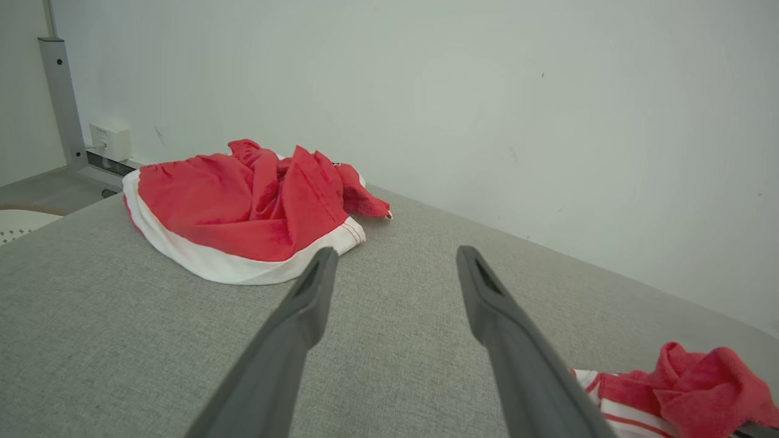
(1) How wide is the small white box where the fingers would close on it? [cm]
Solution: 10.5
(2) So how far is the small white box at pixel x=109, y=131 from the garment at pixel x=239, y=212? [cm]
Solution: 84.2
(3) Which is nearest the camera out of the small white box and the garment at pixel x=239, y=212?
Solution: garment
